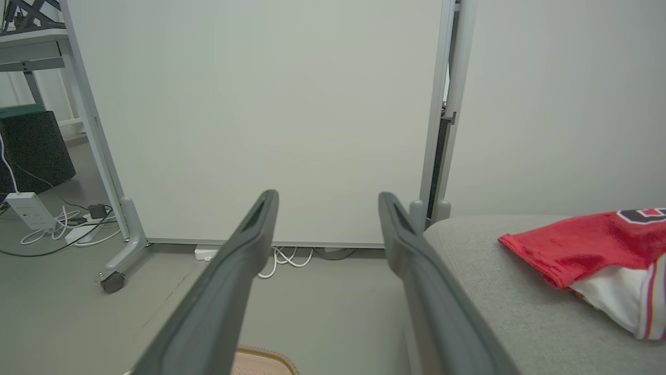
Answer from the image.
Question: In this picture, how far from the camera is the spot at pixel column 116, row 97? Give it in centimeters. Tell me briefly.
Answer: About 70.4cm from the camera.

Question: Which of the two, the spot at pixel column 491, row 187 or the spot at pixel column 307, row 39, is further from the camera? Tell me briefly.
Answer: Looks like the spot at pixel column 491, row 187.

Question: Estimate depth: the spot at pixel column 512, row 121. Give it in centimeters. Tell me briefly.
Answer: 65.6cm.

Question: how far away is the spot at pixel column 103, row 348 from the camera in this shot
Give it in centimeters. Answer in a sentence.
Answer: The camera is 59.6cm from the spot at pixel column 103, row 348.

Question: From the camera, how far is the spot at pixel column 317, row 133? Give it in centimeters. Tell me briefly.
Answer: Estimated at 70.8cm.

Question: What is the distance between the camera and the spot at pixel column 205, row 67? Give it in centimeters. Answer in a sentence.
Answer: I'd estimate 65.7cm.

